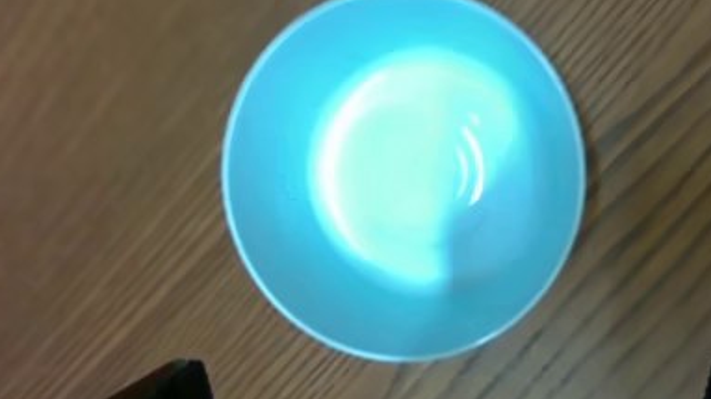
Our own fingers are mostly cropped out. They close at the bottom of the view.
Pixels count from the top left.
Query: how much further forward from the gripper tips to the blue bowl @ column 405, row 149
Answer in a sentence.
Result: In the pointing direction, the distance still to close between the jaws and the blue bowl @ column 405, row 149 is 5.8 inches.
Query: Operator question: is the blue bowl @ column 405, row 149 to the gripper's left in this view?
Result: yes
